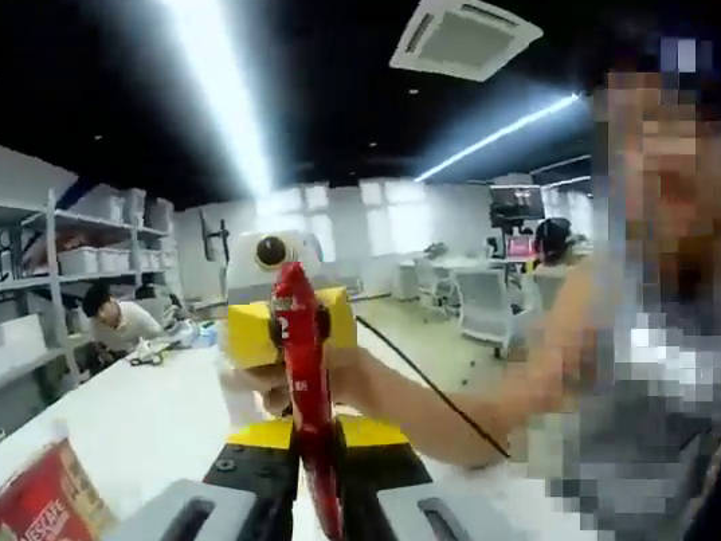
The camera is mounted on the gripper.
The distance between the lens and the white table at (161,424) is 0.5 meters.
The point at (214,137) sits 2.7 meters from the camera.
Along the camera's viewing axis, the point at (356,226) is 5.2 meters out.
Checking the slim red coffee pouch at (305,364) against the point at (496,74), the one with less depth is the slim red coffee pouch at (305,364).
Checking the point at (290,83) against the point at (172,66), the one with less depth is the point at (172,66).
From where the picture was taken, the point at (508,109) is about 2.5 meters away.
The depth of the point at (159,126) is 2.0 meters.
